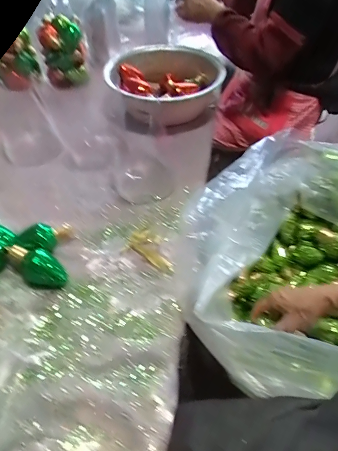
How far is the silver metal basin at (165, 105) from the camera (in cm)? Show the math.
Edges: (103, 75), (226, 75)
Physical size ≈ 30.5 cm
Size in pixels = 226 - 103 = 123 px
Focal length ≈ 340 px
Distance from the camera = focal length × physical size / size in pixels = 340 × 30.5 / 123 = 84.3 cm
